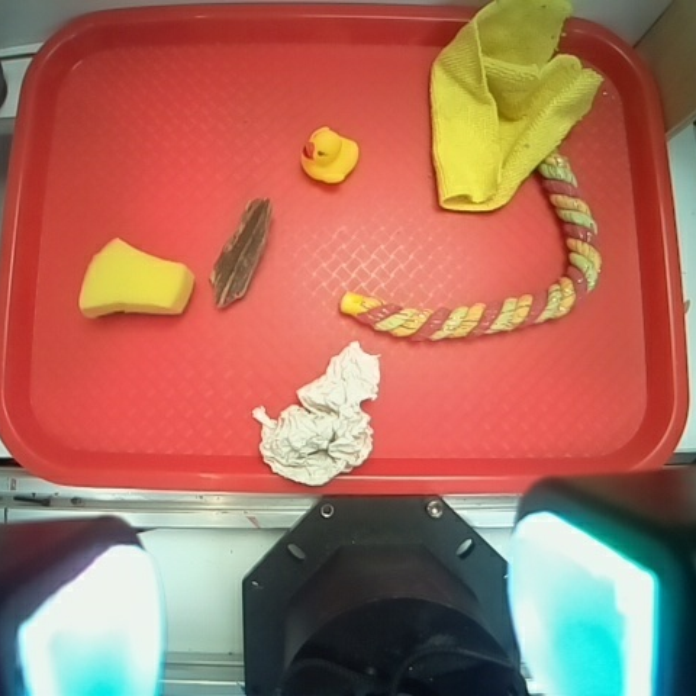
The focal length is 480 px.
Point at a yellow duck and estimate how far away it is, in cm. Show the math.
Position in the image: (329, 154)
Endpoints: (307, 146), (353, 170)
Span in pixels = sqrt((353 - 307)^2 + (170 - 146)^2) = 52 px
True span ≈ 3.0 cm
Distance from the camera = focal length * true span / span in pixels = 480 * 3.0 / 52 = 27.7 cm
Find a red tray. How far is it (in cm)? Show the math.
Position in the image: (160, 87)
Endpoints: (0, 249), (676, 249)
Span in pixels = 676 - 0 = 676 px
True span ≈ 40.6 cm
Distance from the camera = focal length * true span / span in pixels = 480 * 40.6 / 676 = 28.8 cm
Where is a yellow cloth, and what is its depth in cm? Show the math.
Position in the image: (500, 102)
Endpoints: (443, 48), (556, 149)
Span in pixels = sqrt((556 - 443)^2 + (149 - 48)^2) = 152 px
True span ≈ 9.3 cm
Distance from the camera = focal length * true span / span in pixels = 480 * 9.3 / 152 = 29.4 cm
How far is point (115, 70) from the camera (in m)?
0.292
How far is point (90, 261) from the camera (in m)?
0.280
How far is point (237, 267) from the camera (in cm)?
27.6
